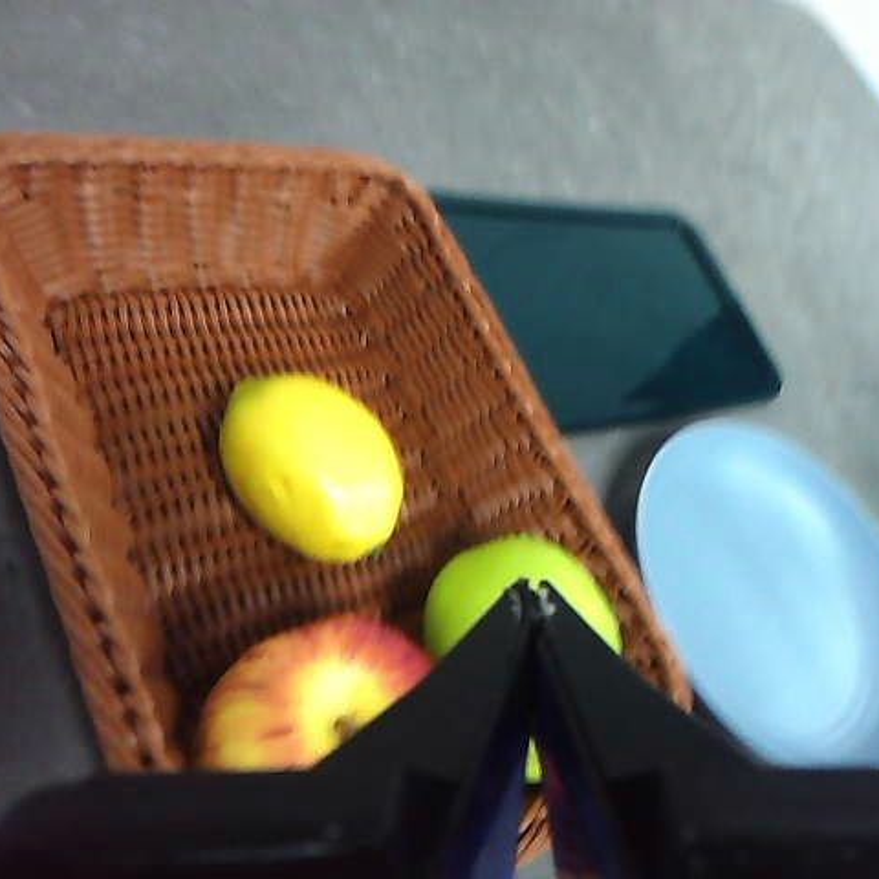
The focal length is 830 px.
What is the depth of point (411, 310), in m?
0.39
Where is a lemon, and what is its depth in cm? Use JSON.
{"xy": [312, 464], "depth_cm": 28.9}
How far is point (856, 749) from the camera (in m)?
0.44
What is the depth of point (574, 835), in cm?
9.3
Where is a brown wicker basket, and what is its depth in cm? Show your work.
Pixel: (136, 240)
Edge pixels: (30, 520), (520, 362)
Span in the image = sqrt((520 - 30)^2 + (520 - 362)^2) = 515 px
Physical span ≈ 19.7 cm
Depth = focal length * physical span / span in the image = 830 * 19.7 / 515 = 31.7 cm
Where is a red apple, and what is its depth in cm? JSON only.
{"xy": [308, 687], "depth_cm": 23.7}
